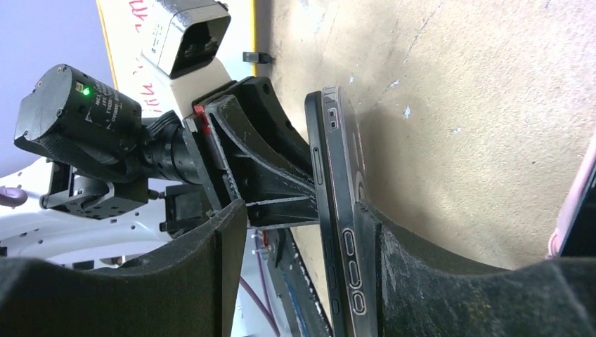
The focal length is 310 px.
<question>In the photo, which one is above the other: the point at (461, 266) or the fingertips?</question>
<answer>The fingertips.</answer>
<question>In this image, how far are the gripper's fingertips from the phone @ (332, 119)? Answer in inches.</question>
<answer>About 1.8 in.</answer>
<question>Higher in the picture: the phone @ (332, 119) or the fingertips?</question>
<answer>The phone @ (332, 119).</answer>
